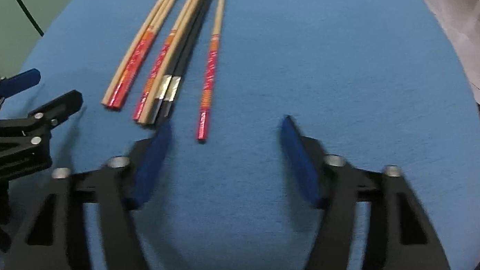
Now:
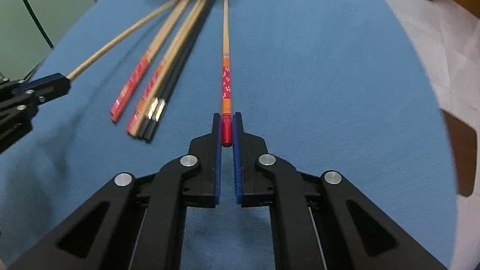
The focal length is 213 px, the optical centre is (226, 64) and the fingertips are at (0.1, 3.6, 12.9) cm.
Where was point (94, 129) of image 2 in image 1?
[94, 119]
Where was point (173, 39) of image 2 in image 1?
[182, 8]
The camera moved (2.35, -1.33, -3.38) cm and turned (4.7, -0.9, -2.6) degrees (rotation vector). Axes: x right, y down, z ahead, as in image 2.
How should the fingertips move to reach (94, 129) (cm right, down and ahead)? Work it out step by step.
Same point in image 1: (94, 119)
Lens distortion: too large to triangulate
Depth ≈ 17.5 cm
Right of the camera ≈ -13.1 cm
Down from the camera ≈ 6.5 cm
Offset = (right, down, depth) - fingertips = (-13.1, 6.5, 17.5) - (0.1, 3.6, 12.9) = (-13.2, 2.9, 4.6) cm
Would closing now pinch that exact spot? no
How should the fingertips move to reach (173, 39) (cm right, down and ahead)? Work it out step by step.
Same point in image 1: (182, 8)
Lens distortion: small
Without the rotation = (182, 8) rotated by (-4.7, 0.9, 2.6) degrees = (188, 25)
Disparity in x = 188 - 173 = 15 px
Pixels from centre = 188 - 226 = -38 px
Depth = (focal length * move right - pixels from centre * move ahead) / disparity = (213 * 2.35 - (-38) * (-3.38)) / 15 = (500.55 - 128.44) / 15 = 372.11 / 15 = 24.8 cm
Right of the camera = (x - centre x) * depth / focal length = (173 - 226) * 24.8 / 213 = -6.2 cm
Down from the camera = (y - centre y) * depth / focal length = (39 - 64) * 24.8 / 213 = -2.9 cm
Offset = (right, down, depth) - fingertips = (-6.2, -2.9, 24.8) - (0.1, 3.6, 12.9) = (-6.3, -6.5, 11.9) cm
Would closing now pinch that exact spot? no
